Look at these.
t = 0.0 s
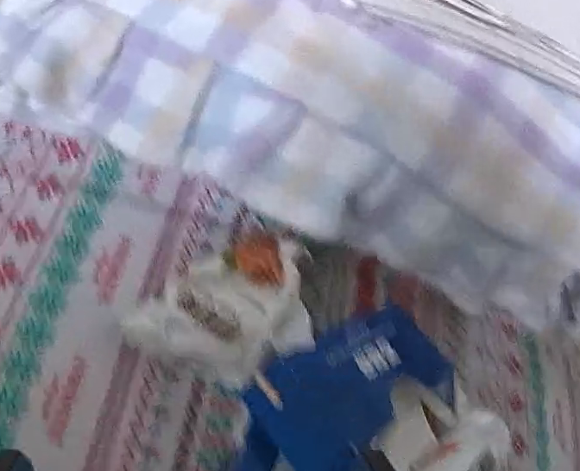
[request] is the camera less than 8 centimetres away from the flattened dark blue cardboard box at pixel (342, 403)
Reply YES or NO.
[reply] NO
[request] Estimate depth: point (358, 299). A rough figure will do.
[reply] about 30 centimetres
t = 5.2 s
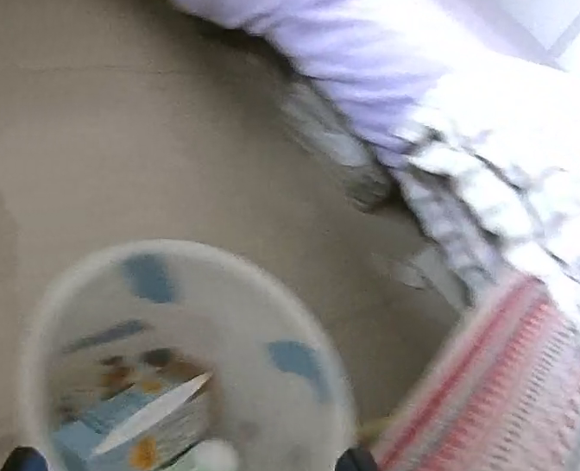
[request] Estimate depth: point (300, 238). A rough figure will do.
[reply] about 88 centimetres
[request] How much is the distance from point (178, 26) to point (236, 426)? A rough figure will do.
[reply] about 106 centimetres
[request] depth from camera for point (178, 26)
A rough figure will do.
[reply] about 117 centimetres
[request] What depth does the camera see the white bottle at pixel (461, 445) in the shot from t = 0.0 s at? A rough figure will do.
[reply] about 24 centimetres
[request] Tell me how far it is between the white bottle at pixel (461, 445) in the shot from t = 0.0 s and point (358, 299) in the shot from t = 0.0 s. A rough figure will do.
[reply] about 10 centimetres
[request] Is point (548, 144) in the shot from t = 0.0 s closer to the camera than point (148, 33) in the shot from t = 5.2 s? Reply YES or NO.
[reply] YES
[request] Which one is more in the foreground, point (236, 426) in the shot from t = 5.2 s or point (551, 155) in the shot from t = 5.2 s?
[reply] point (236, 426) in the shot from t = 5.2 s
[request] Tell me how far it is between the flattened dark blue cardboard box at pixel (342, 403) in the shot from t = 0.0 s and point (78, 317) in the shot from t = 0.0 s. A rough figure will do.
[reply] about 12 centimetres
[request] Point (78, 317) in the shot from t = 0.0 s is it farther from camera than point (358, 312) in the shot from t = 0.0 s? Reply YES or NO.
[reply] NO
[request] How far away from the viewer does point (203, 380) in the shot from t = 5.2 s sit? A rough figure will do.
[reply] about 35 centimetres
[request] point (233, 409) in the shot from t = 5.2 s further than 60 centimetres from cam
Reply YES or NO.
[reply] NO
